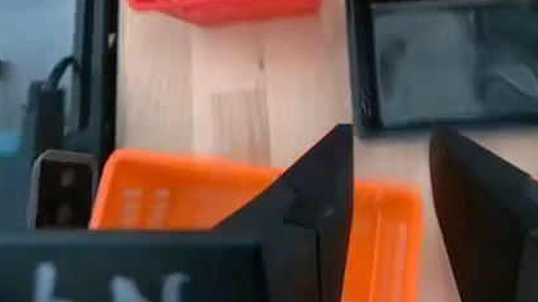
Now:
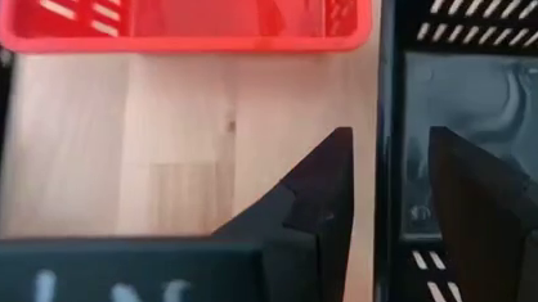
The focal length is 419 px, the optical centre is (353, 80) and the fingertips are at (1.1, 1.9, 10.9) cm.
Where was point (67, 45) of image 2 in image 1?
[157, 5]
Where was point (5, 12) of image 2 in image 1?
out of view
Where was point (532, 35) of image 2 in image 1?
out of view
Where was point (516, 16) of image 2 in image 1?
out of view
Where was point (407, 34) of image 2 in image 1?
out of view
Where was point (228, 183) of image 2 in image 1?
[263, 103]
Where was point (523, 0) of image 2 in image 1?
out of view
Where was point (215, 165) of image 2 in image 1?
[254, 92]
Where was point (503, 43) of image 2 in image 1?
out of view
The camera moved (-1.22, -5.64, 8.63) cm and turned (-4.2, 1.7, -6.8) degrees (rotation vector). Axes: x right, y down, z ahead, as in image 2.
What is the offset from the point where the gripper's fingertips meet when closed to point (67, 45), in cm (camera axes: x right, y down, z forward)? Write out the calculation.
In image 1: (157, 5)
Lens distortion: small
With the camera's turn undone = (157, 5) rotated by (4.2, -1.7, 6.8) degrees = (150, -53)
Parallax in y = -53 - 45 = -98 px
Pixels from centre = -53 - 80 = -133 px
Depth = (focal length * move down - pixels from centre * move ahead) / parallax = (419 * (-5.64) - (-133) * 8.63) / (-98) = (-2363.16 - (-1147.79)) / (-98) = -1215.37 / (-98) = 12.4 cm
Right of the camera = (x - centre x) * depth / focal length = (67 - 353) * 12.4 / 419 = -8.5 cm
Down from the camera = (y - centre y) * depth / focal length = (45 - 80) * 12.4 / 419 = -1.0 cm
From the fingertips = (right, down, depth) - fingertips = (-8.5, -1.0, 12.4) - (1.1, 1.9, 10.9) = (-9.6, -2.9, 1.5) cm
Would closing now pinch that exact spot? no
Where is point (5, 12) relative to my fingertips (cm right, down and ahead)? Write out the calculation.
In image 1: out of view, so can't triangulate
Depth ≈ 11.9 cm
Right of the camera = (x - centre x) * depth / focal length = (5 - 353) * 11.9 / 419 = -9.9 cm
Down from the camera = (y - centre y) * depth / focal length = (12 - 80) * 11.9 / 419 = -1.9 cm
From the fingertips = (right, down, depth) - fingertips = (-9.9, -1.9, 11.9) - (1.1, 1.9, 10.9) = (-11.0, -3.8, 1.0) cm
Would closing now pinch that exact spot? no
